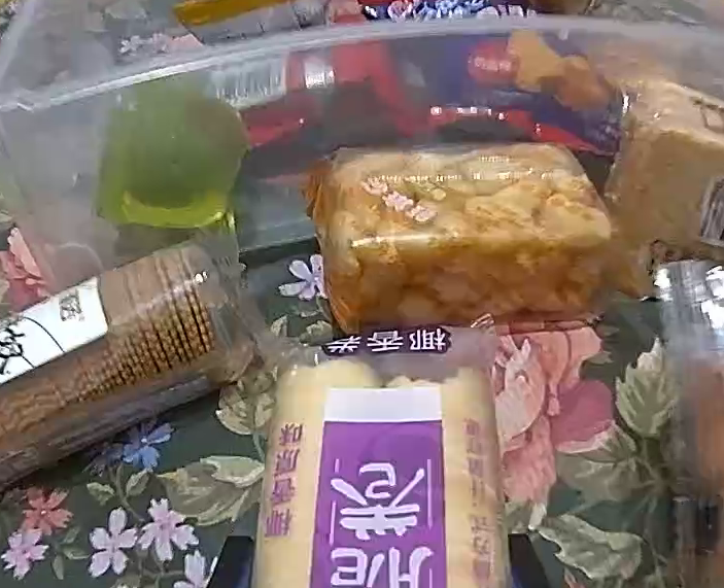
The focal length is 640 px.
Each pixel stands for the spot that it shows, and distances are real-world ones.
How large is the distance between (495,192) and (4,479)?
5.75 inches

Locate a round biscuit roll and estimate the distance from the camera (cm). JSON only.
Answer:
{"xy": [40, 387], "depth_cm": 13.0}

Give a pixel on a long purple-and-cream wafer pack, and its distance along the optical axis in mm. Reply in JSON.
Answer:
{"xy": [382, 569], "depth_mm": 92}

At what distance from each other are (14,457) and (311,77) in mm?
119

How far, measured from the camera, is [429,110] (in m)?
0.17

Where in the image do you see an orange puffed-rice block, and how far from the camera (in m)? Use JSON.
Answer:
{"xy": [462, 243], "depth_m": 0.149}

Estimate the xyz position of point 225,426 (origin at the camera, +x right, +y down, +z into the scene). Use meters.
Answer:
(-0.034, 0.032, 0.150)

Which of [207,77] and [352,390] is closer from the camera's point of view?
[352,390]

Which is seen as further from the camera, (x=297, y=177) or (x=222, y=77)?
(x=297, y=177)

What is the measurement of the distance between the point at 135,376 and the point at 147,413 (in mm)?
15

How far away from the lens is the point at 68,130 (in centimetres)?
14.3

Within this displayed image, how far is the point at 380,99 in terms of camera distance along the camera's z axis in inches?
6.56

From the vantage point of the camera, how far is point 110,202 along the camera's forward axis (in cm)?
16.6

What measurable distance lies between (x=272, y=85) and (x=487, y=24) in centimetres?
5.9

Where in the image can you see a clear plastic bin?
(72, 67)

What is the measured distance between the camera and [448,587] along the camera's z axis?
8.9cm

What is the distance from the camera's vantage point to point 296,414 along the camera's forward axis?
118 millimetres

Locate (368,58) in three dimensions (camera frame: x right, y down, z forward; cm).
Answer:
(0.1, -6.1, 15.6)

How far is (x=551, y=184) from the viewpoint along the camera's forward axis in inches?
6.39

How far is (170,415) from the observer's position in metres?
0.15
